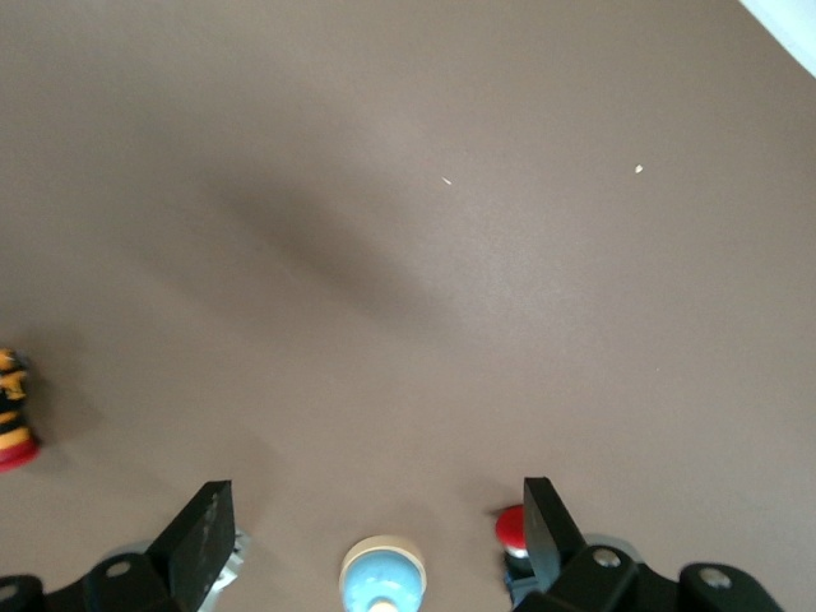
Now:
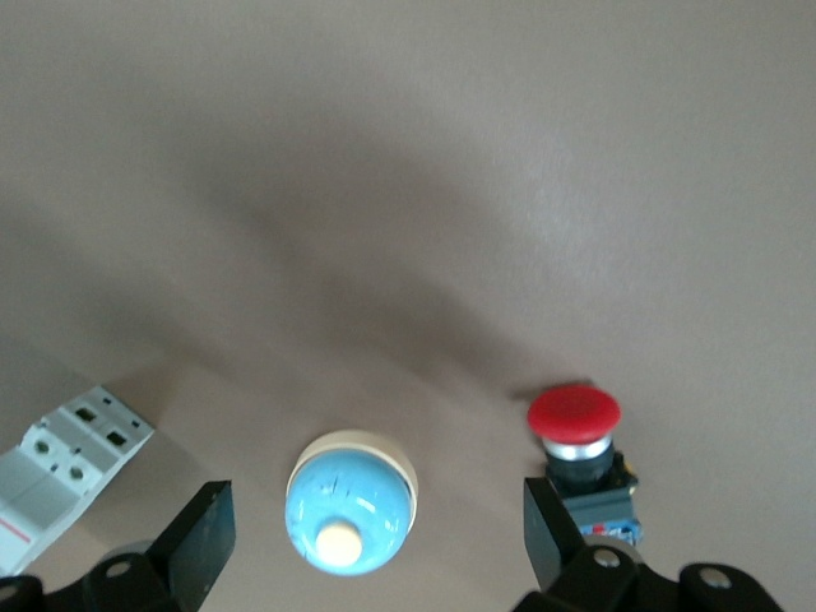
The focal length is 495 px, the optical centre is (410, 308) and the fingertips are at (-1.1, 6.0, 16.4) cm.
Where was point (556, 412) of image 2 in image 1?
[512, 525]
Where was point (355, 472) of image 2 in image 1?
[389, 565]
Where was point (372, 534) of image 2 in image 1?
[402, 605]
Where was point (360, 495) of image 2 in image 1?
[393, 580]
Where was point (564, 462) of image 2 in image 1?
[517, 558]
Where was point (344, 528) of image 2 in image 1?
[386, 603]
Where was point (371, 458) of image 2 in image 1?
[398, 555]
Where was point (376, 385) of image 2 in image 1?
[400, 506]
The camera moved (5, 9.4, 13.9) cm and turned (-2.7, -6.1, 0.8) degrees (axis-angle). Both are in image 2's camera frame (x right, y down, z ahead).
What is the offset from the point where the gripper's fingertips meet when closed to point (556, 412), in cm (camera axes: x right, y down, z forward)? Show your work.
Match in image 1: (512, 525)
Lens distortion: small
Corrected for the turn = (512, 525) rotated by (2.7, 6.1, -0.8) degrees = (569, 502)
Parallax in y = 502 - 412 = 90 px
Pixels from centre = 502 - 308 = 194 px
Depth = (focal length · move down - pixels from centre · move ahead) / parallax = (495 · 9.4 - 194 · 13.9) / 90 = (4653 - 2696.6) / 90 = 1956.4 / 90 = 21.7 cm
Right of the camera = (x - centre x) · depth / focal length = (556 - 410) · 21.7 / 495 = 6.4 cm
Down from the camera = (y - centre y) · depth / focal length = (412 - 308) · 21.7 / 495 = 4.6 cm
From the fingertips = (right, down, depth) - fingertips = (6.4, 4.6, 21.7) - (-1.1, 6.0, 16.4) = (7.5, -1.4, 5.3) cm
Between the fingers? no
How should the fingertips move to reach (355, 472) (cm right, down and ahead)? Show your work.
Match in image 1: (389, 565)
Lens distortion: small
Corrected for the turn = (389, 565) rotated by (2.7, 6.1, -0.8) degrees = (445, 536)
Parallax in x = 445 - 355 = 90 px
Pixels from centre = 445 - 410 = 35 px
Depth = (focal length · move right - pixels from centre · move ahead) / parallax = (495 · 5 - 35 · 13.9) / 90 = (2475 - 486.5) / 90 = 1988.5 / 90 = 22.1 cm
Right of the camera = (x - centre x) · depth / focal length = (355 - 410) · 22.1 / 495 = -2.5 cm
Down from the camera = (y - centre y) · depth / focal length = (472 - 308) · 22.1 / 495 = 7.3 cm
From the fingertips = (right, down, depth) - fingertips = (-2.5, 7.3, 22.1) - (-1.1, 6.0, 16.4) = (-1.4, 1.3, 5.7) cm
Between the fingers? no
